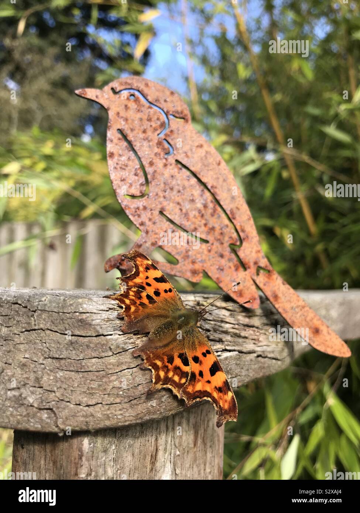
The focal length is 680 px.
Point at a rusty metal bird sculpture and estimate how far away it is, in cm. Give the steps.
Pixel: (190, 201)
Edges: (94, 89), (336, 355)
Apparent size = sqrt((336 - 94)^2 + (355 - 89)^2) = 360 px
Actual size: about 11.0 cm
Depth = focal length * actual size / apparent size = 680 * 11.0 / 360 = 20.8 cm
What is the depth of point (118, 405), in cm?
17.0
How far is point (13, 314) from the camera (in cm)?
17.1
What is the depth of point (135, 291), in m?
0.176
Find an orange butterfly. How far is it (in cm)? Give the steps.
Pixel: (172, 339)
Edges: (124, 256), (223, 422)
Apparent size = sqrt((223 - 124)^2 + (422 - 256)^2) = 193 px
Actual size: about 4.9 cm
Depth = focal length * actual size / apparent size = 680 * 4.9 / 193 = 17.3 cm
